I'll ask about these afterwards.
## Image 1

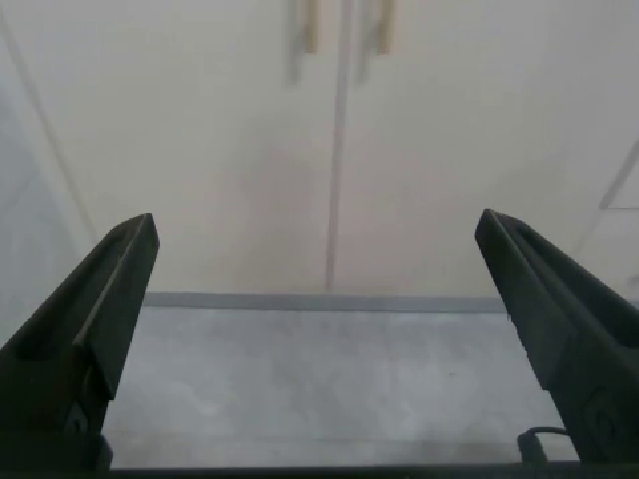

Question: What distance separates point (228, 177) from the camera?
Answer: That's 62.0 centimeters.

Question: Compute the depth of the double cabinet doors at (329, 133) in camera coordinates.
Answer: 58.4 centimeters.

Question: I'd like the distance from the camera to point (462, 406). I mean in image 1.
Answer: About 76.3 centimeters.

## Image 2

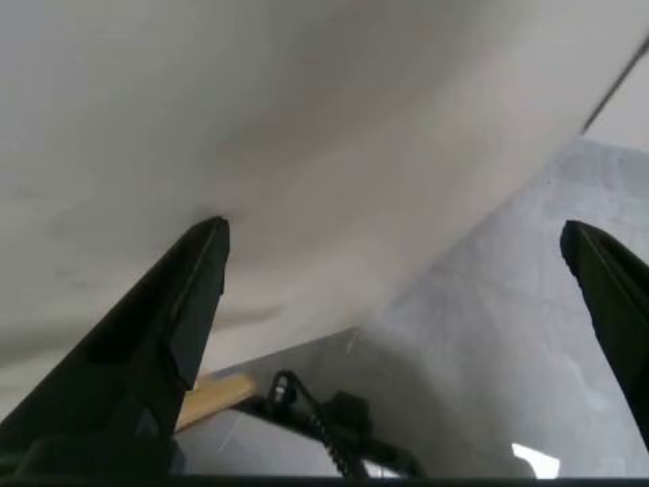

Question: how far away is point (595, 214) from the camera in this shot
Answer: Its depth is about 64.7 centimeters.

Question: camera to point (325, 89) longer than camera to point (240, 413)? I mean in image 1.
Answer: No

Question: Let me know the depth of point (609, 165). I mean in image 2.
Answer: Around 65.2 centimeters.

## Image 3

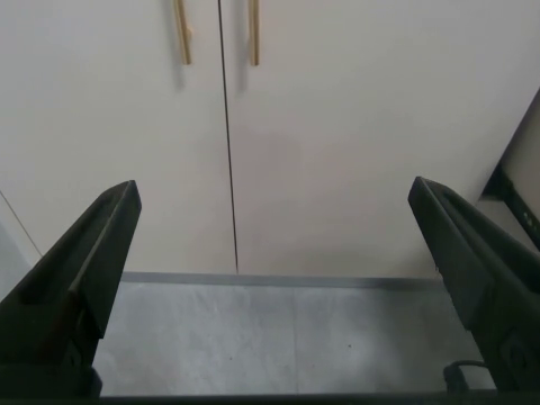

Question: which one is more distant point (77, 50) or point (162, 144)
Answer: Point (162, 144) is further.

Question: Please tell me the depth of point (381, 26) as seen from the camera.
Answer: About 42.7 centimeters.

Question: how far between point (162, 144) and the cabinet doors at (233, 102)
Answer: Somewhere around 12.3 centimeters.

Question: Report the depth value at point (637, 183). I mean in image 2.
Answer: Somewhere near 63.7 centimeters.

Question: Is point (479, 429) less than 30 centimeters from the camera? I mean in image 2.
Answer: No

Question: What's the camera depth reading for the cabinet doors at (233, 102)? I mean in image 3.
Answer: Somewhere near 48.5 centimeters.

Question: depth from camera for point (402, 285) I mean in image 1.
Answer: Looks like 79.7 centimeters.

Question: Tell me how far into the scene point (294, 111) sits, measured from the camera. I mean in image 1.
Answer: Roughly 55.9 centimeters from the viewpoint.

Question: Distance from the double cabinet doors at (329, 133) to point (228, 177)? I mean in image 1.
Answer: About 15.7 centimeters apart.

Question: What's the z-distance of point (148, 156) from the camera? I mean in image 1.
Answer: That's 58.9 centimeters.

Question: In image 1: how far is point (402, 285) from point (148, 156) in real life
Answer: ~48.1 centimeters

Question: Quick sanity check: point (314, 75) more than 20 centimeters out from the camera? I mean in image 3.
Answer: Yes

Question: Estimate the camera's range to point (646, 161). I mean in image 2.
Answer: Roughly 64.0 centimeters.

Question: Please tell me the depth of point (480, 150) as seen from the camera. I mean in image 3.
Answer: Its depth is about 55.1 centimeters.

